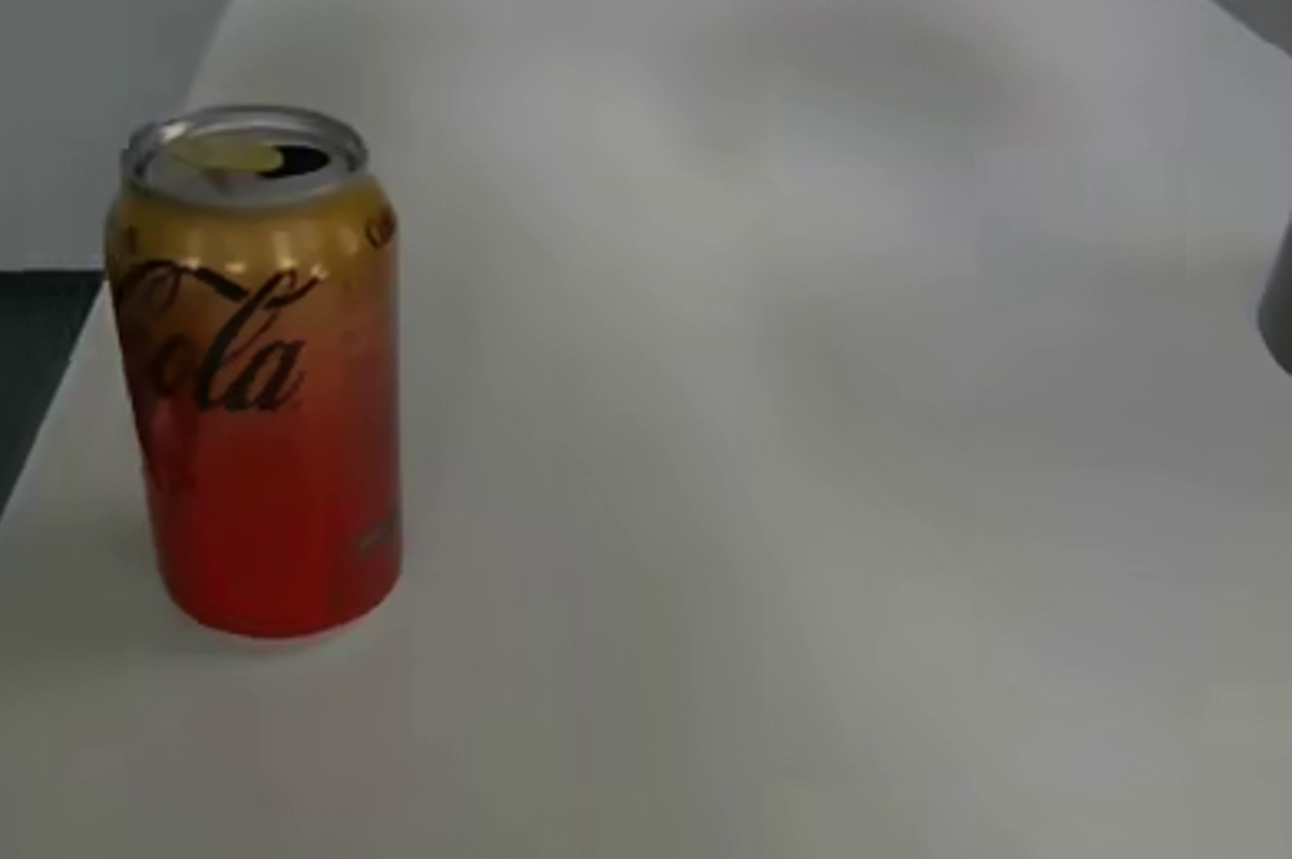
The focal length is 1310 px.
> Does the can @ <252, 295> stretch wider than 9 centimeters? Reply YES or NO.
NO
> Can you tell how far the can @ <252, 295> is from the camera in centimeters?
26.6 centimeters
